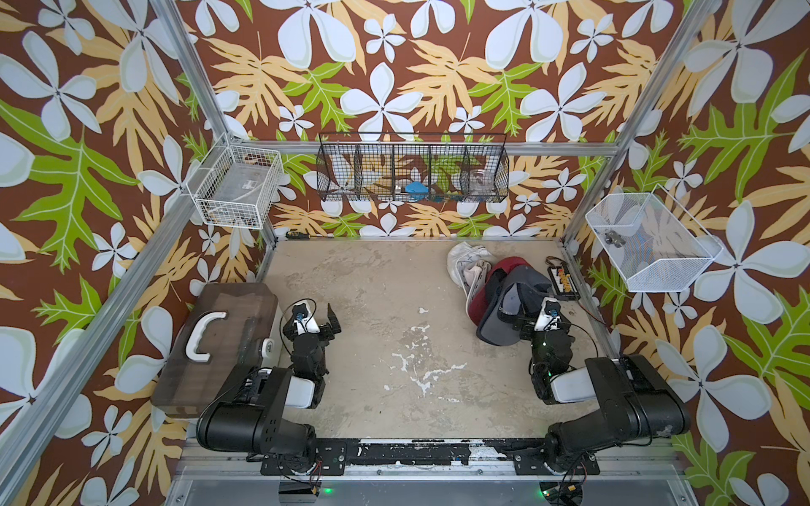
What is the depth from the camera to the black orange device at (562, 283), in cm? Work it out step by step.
Opposite edges: (556, 265), (569, 301)
Actual size: about 13.5 cm
Size in the image = sqrt((569 - 556)^2 + (301 - 265)^2) = 38 px
Focal length: about 310 px
Depth = focal length * actual size / size in the image = 310 * 13.5 / 38 = 110.1 cm
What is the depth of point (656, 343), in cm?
82.7
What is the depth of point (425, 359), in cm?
92.1
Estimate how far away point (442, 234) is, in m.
1.263
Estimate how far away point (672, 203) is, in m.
0.769
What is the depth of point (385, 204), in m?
1.151
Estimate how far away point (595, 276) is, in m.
1.094
